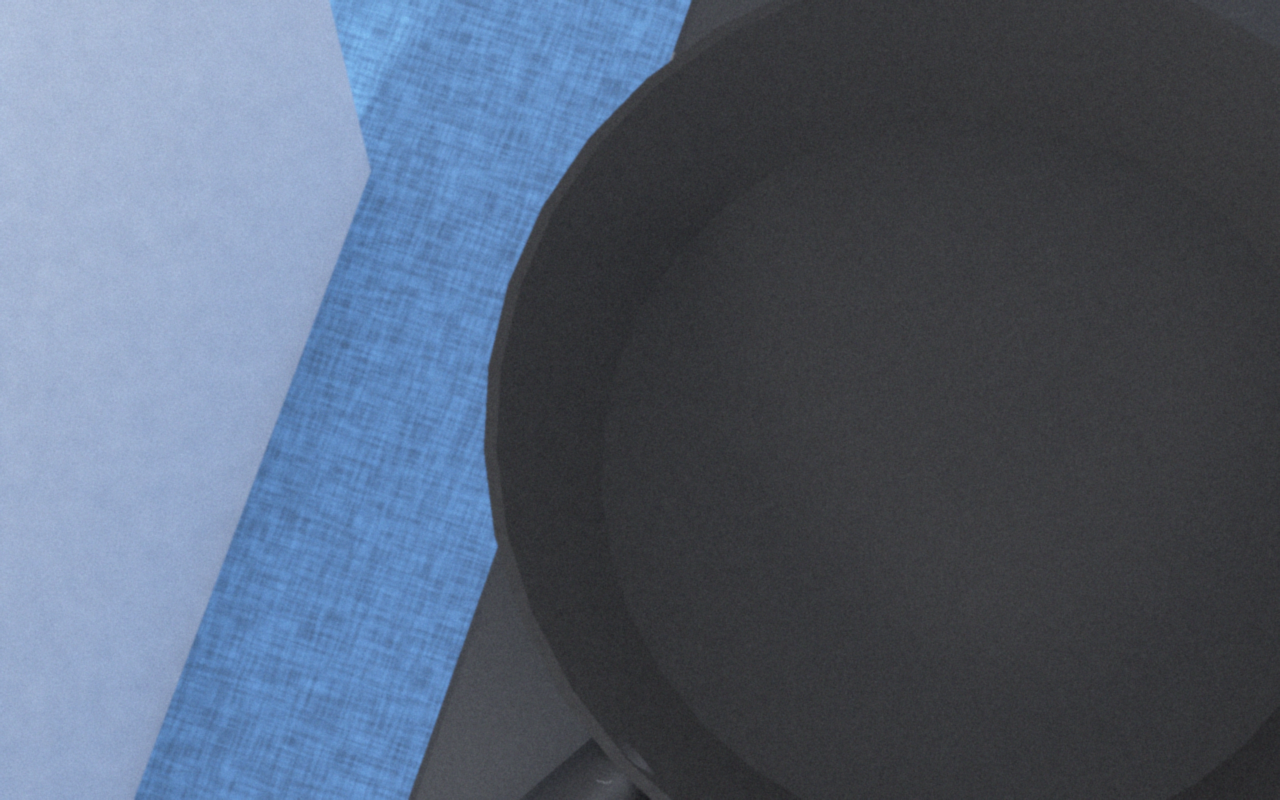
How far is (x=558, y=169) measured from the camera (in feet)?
5.510

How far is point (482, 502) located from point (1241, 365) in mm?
830

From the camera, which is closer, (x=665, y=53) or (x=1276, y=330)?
(x=1276, y=330)

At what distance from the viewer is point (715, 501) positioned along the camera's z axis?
827mm

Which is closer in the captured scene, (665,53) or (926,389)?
(926,389)

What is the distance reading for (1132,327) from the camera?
839 mm

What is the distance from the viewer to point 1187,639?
81.6 cm

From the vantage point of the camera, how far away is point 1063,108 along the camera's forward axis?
33.40 inches

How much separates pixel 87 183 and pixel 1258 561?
519 mm

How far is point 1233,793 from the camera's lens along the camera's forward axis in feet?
2.599

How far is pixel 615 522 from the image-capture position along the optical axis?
0.826m

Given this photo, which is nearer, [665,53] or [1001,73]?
[1001,73]

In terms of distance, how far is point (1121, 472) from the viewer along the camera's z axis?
0.828 metres

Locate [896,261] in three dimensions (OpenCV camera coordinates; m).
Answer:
(0.065, -0.035, 0.844)

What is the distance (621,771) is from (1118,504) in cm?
14.8

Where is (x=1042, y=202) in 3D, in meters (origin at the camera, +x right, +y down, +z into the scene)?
(0.102, -0.050, 0.848)

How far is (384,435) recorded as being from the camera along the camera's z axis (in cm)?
164.1

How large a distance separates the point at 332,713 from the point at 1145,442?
0.831 m

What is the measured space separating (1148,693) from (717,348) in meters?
0.136

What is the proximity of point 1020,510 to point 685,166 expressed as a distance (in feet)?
0.390

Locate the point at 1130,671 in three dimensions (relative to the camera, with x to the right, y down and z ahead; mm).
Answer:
(119, 66, 814)
